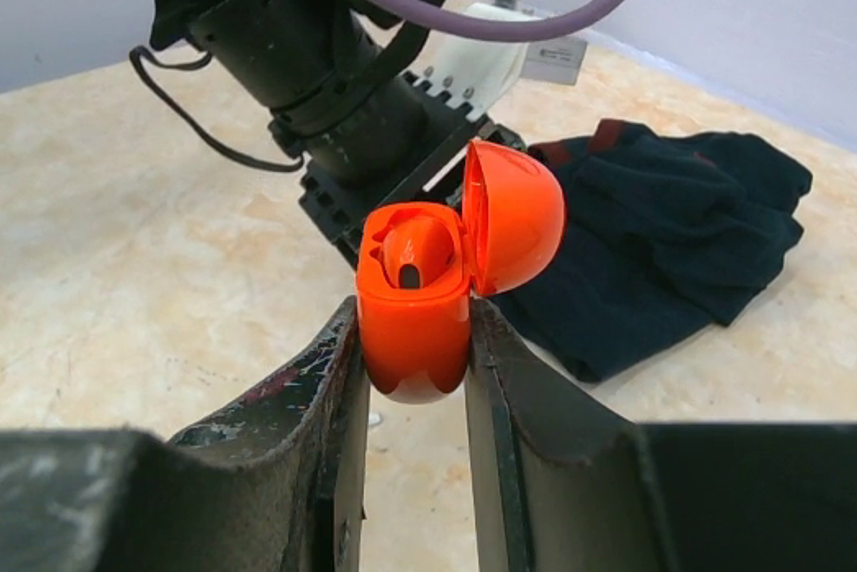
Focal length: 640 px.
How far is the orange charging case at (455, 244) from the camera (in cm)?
11.7
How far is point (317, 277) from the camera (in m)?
0.434
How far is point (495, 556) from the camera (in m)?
0.088
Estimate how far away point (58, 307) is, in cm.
40.5
